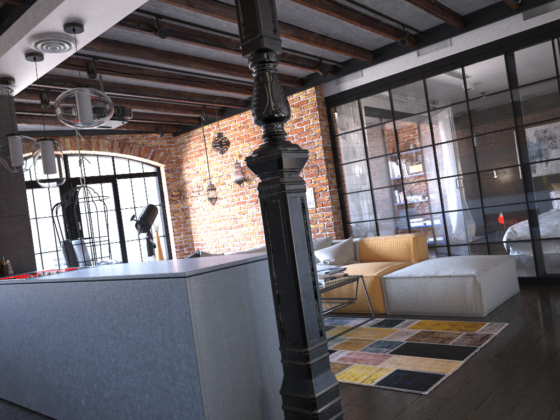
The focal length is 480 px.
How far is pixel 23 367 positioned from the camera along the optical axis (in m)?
3.11

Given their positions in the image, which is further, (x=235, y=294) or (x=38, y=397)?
(x=38, y=397)

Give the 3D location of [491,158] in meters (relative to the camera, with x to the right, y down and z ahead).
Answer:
(2.16, -0.56, 4.96)

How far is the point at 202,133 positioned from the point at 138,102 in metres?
1.55

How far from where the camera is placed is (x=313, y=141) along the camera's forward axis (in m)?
6.18

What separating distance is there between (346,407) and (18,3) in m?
3.17

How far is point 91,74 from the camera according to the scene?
4.44 m

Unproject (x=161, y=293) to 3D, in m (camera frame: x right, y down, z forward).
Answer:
(-0.50, 0.34, 2.03)

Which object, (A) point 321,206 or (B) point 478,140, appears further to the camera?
(A) point 321,206

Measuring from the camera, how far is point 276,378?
223 centimetres

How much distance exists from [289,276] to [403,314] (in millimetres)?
2661

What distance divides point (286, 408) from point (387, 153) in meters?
4.23

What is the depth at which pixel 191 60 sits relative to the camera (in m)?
4.82

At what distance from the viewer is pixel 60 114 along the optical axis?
3.00 meters

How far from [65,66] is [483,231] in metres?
4.39

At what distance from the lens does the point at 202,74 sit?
546cm

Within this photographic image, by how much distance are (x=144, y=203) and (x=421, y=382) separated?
43.6 meters

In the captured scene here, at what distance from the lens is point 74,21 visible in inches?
121

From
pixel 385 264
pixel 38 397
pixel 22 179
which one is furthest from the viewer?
pixel 385 264

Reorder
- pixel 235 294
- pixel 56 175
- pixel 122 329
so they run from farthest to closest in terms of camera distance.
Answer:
pixel 56 175
pixel 122 329
pixel 235 294

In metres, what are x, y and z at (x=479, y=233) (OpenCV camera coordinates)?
(2.10, 0.21, 5.10)

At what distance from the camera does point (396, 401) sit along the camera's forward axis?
2458mm

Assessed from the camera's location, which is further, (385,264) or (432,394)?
(385,264)
